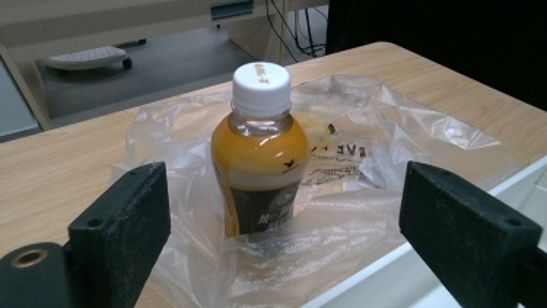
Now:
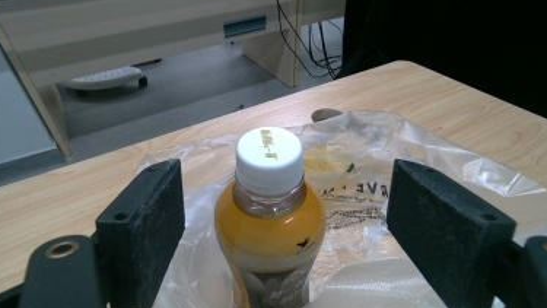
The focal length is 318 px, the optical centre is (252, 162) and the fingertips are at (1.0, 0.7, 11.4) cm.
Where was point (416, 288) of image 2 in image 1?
[385, 206]
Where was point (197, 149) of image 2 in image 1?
[190, 106]
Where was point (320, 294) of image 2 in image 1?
[302, 209]
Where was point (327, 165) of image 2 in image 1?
[310, 123]
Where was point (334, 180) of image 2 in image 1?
[317, 137]
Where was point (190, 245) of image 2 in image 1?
[186, 179]
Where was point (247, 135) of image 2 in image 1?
[242, 68]
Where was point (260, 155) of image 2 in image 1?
[255, 81]
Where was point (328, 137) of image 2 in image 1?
[313, 99]
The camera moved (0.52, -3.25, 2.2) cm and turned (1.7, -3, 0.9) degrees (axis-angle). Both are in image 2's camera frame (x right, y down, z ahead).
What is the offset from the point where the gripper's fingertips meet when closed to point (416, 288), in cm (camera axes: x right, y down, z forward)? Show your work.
In image 1: (385, 206)
Lens distortion: small
With the camera's turn undone = (385, 206) rotated by (-1.7, 3, -0.9) degrees = (406, 215)
Disparity in y = 215 - 288 = -73 px
Pixels from centre = 215 - 162 = 53 px
Depth = (focal length * move down - pixels from centre * move ahead) / disparity = (318 * (-3.25) - 53 * 2.2) / (-73) = (-1033.5 - 116.6) / (-73) = -1150.1 / (-73) = 15.8 cm
Right of the camera = (x - centre x) * depth / focal length = (416 - 252) * 15.8 / 318 = 8.1 cm
Down from the camera = (y - centre y) * depth / focal length = (288 - 162) * 15.8 / 318 = 6.3 cm
From the fingertips = (right, down, depth) - fingertips = (8.1, 6.3, 15.8) - (1.0, 0.7, 11.4) = (7.1, 5.6, 4.4) cm
Between the fingers? no
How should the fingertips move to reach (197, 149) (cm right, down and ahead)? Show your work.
In image 1: (190, 106)
Lens distortion: small
With the camera's turn undone = (190, 106) rotated by (-1.7, 3, -0.9) degrees = (207, 117)
Disparity in y = 117 - 149 = -32 px
Pixels from centre = 117 - 162 = -45 px
Depth = (focal length * move down - pixels from centre * move ahead) / disparity = (318 * (-3.25) - (-45) * 2.2) / (-32) = (-1033.5 - (-99)) / (-32) = -934.5 / (-32) = 29.2 cm
Right of the camera = (x - centre x) * depth / focal length = (197 - 252) * 29.2 / 318 = -5.1 cm
Down from the camera = (y - centre y) * depth / focal length = (149 - 162) * 29.2 / 318 = -1.2 cm
From the fingertips = (right, down, depth) - fingertips = (-5.1, -1.2, 29.2) - (1.0, 0.7, 11.4) = (-6.1, -1.9, 17.8) cm
Between the fingers? no
